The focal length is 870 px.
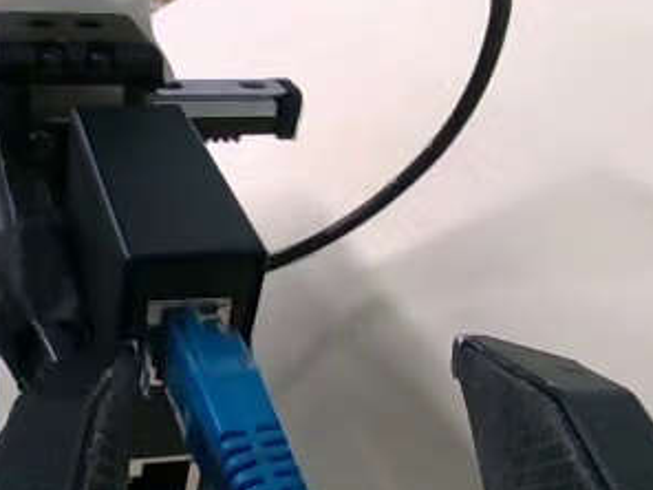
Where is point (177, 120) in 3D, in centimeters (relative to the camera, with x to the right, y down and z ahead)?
(-2.5, -2.0, 14.3)

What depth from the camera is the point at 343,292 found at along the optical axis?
308 millimetres

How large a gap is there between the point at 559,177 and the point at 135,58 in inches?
7.23

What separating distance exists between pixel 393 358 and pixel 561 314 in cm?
5.1

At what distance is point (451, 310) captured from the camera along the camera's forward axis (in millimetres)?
282

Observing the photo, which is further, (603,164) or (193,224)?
(603,164)

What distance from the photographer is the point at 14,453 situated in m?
0.07

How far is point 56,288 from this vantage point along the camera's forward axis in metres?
0.13

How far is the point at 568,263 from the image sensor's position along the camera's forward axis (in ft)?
0.92

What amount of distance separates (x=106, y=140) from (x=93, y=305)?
2.7cm

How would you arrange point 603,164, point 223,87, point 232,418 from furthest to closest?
point 603,164
point 223,87
point 232,418

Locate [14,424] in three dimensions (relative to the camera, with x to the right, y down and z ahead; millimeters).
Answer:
(-27, 16, 73)

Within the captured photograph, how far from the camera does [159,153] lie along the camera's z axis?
0.442 feet

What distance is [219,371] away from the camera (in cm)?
11.1

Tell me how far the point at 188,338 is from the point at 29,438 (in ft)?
0.15

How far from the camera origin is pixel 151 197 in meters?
0.12

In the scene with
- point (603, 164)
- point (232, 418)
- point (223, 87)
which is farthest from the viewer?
point (603, 164)

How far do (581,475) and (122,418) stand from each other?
4.2 centimetres

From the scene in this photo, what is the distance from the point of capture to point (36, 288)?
0.417ft

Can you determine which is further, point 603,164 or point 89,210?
point 603,164

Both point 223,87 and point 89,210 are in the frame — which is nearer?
point 89,210

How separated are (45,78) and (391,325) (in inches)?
6.13

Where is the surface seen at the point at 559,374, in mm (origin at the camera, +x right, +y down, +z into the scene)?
(22, 12, 86)
